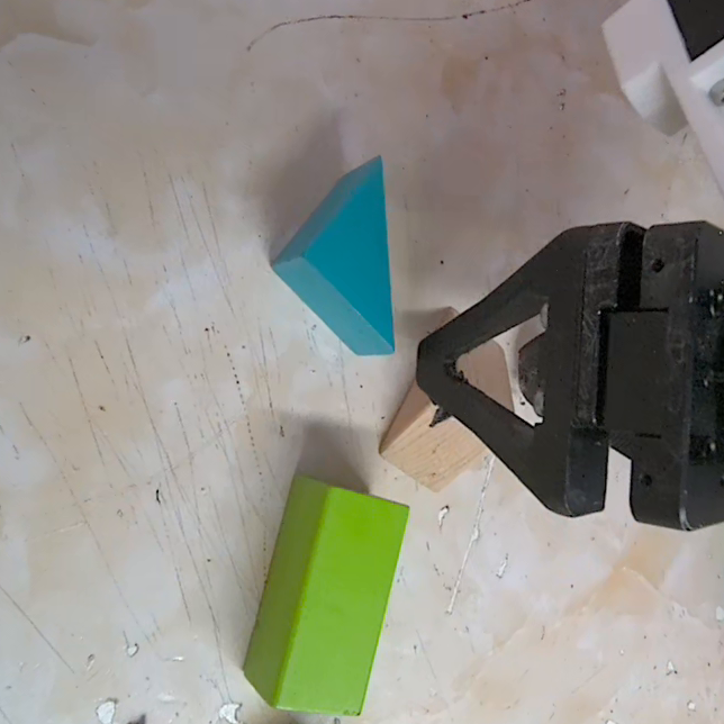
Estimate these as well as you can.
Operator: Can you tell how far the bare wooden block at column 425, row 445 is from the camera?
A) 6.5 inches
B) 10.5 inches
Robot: B)
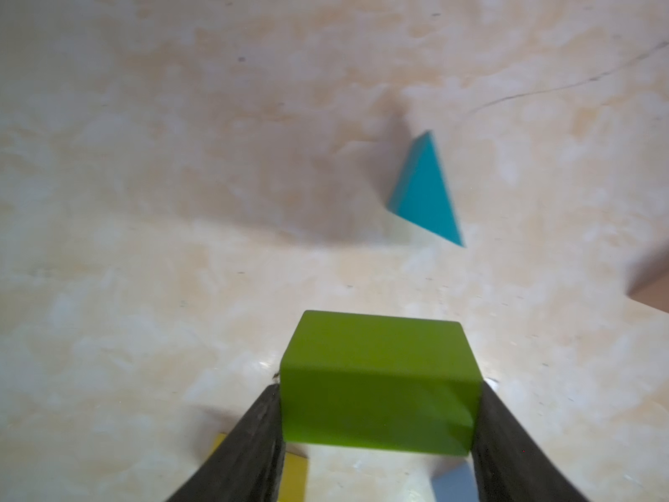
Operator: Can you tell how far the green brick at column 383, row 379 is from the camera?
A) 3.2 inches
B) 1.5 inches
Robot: A)
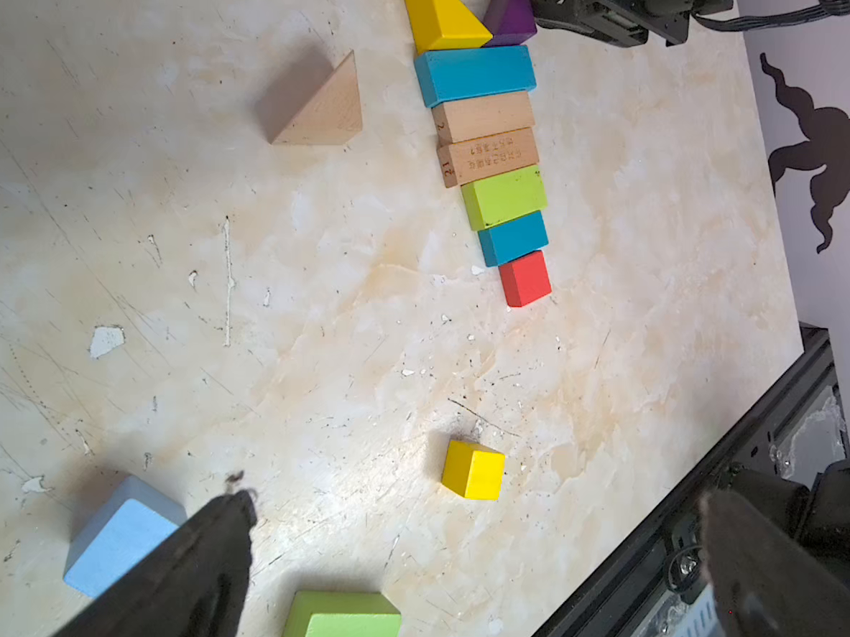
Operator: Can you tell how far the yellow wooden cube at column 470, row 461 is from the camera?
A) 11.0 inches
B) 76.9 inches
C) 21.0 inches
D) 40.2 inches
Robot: A)
